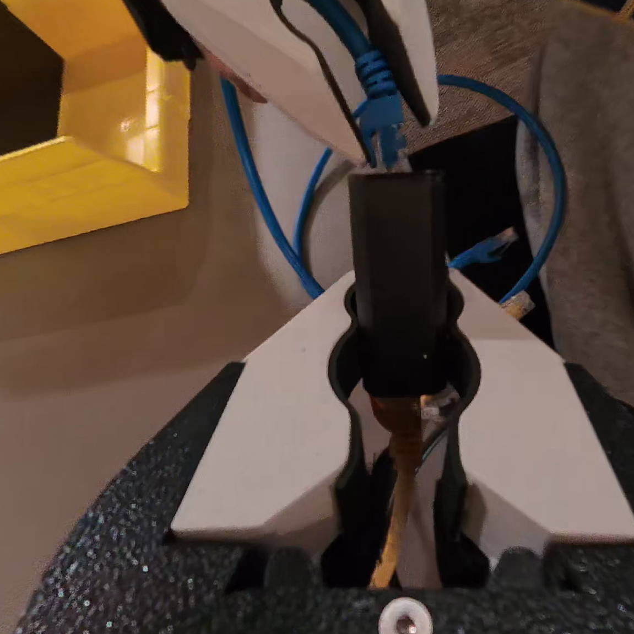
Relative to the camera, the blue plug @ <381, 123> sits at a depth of 11.2 cm.
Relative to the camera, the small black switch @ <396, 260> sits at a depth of 9.6 cm.
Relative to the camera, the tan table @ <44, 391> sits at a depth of 37.5 cm.
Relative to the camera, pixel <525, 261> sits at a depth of 29.4 cm.
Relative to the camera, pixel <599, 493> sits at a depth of 6.1 cm.
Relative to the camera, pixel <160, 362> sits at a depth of 34.0 cm.
